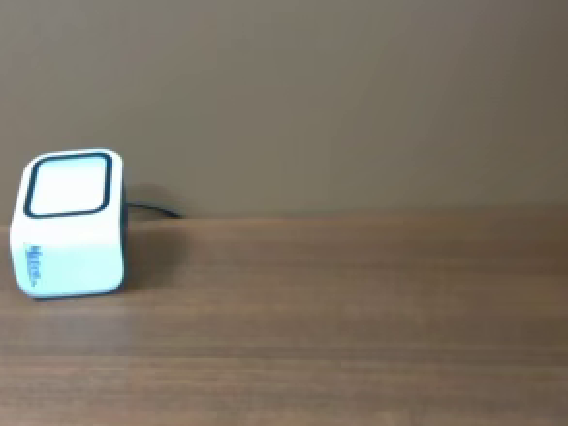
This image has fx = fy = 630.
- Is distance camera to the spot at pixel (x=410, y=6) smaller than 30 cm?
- no
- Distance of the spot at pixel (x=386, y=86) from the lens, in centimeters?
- That's 58.9 cm.
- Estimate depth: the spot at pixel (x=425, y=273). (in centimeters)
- 52.5 cm or so.
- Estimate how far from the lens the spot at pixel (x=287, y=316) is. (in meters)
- The camera is 0.471 m from the spot at pixel (x=287, y=316).
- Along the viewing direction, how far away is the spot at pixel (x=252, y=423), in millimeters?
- Estimated at 366 mm.
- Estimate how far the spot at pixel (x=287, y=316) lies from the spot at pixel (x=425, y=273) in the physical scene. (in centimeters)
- I'd say 12.7 cm.
